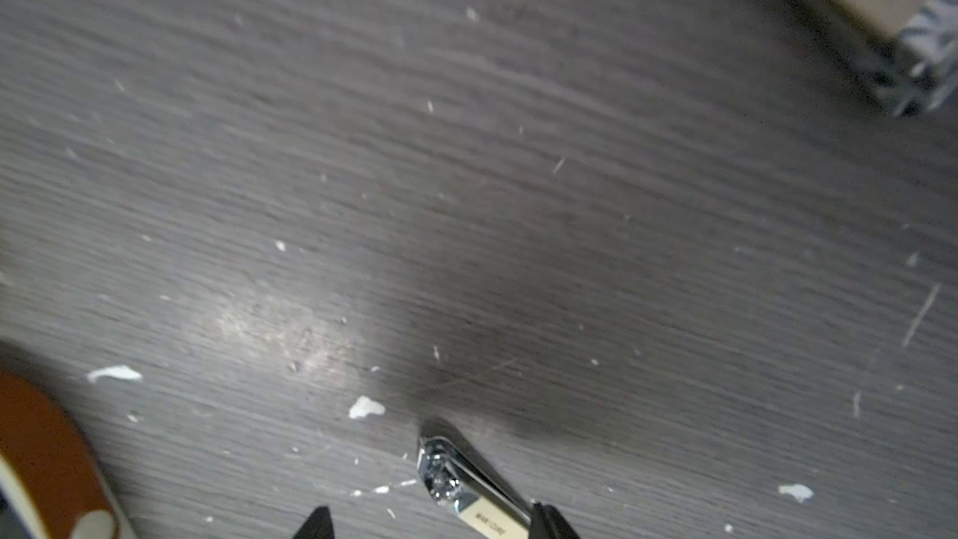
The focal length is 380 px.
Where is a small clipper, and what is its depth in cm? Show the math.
Location: (462, 488)
Edges: (460, 517), (491, 480)
Size in pixels = √((491 - 460)² + (517 - 480)²) = 48 px
Real size ≈ 1.5 cm
Distance = focal length · real size / size in pixels = 380 · 1.5 / 48 = 11.9 cm
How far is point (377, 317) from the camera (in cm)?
10.5
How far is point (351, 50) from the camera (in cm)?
8.6
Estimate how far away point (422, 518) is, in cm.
12.6
